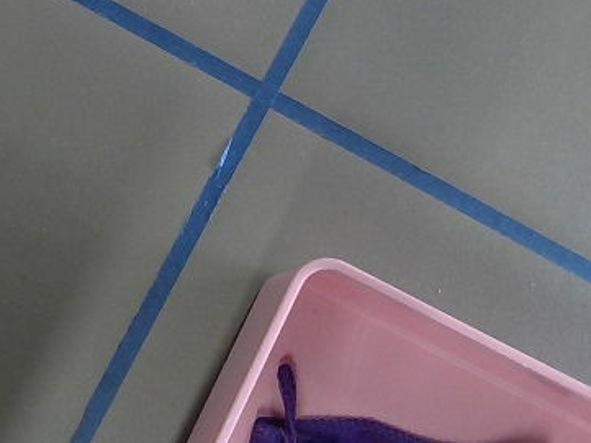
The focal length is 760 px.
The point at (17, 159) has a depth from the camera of 0.361 meters.
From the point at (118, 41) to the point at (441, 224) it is 0.191 meters.
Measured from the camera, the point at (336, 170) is 0.394 meters away.
